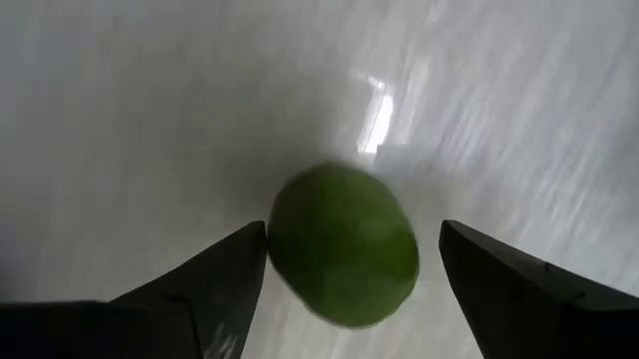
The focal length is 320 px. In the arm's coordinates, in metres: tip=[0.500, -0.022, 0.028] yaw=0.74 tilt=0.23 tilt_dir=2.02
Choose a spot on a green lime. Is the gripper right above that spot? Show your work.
Green lime: at (343, 244)
Spot straight below the gripper: (353, 235)
Error right in the image ~ -0.006 m
Error up in the image ~ 0.003 m
Image right, in the arm's axes = (cos(yaw), sin(yaw)) = (cos(0.74), sin(0.74)) = (0.738, 0.674)
Image up, in the arm's axes = (-sin(yaw), cos(yaw)) = (-0.674, 0.738)
Move = error right * image right + error up * image up = -0.006 * (0.738, 0.674) + 0.003 * (-0.674, 0.738) = (-0.006, -0.002) m
Target = tip + move = (0.500, -0.022) + (-0.006, -0.002) = (0.494, -0.024) m
Length of the move = sqrt((-0.006)**2 + (-0.002)**2) = 0.006 m
Lined up (within 0.02 m)? 0.006 < 0.02, so yes
